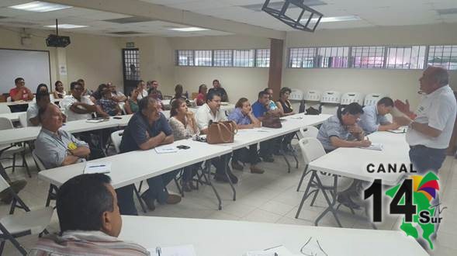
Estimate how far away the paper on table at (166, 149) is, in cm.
328.3
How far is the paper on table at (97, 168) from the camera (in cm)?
263.7
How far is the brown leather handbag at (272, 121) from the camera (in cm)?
477.3
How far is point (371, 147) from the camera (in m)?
3.644
